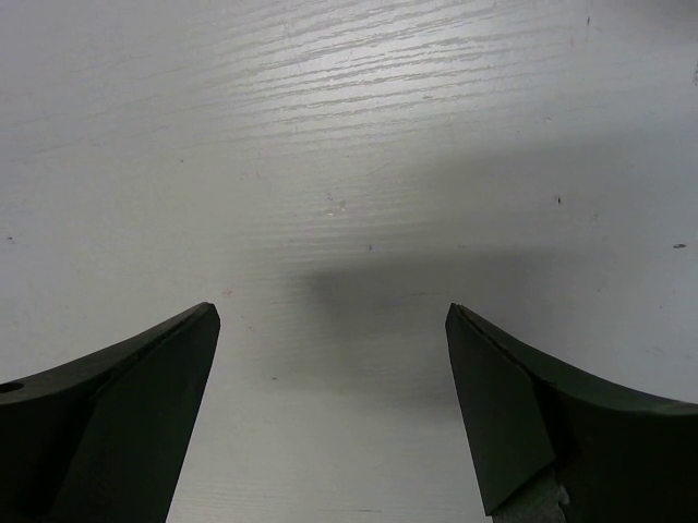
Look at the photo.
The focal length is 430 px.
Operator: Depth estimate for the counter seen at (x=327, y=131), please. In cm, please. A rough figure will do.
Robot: about 18cm
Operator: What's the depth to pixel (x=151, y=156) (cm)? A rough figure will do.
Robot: about 20cm
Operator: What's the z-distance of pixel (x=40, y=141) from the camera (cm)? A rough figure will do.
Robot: about 21cm
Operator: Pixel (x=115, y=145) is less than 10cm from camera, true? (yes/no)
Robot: no
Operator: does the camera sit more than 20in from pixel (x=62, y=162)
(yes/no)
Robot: no
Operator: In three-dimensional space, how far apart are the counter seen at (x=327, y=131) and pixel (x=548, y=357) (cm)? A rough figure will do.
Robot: about 13cm
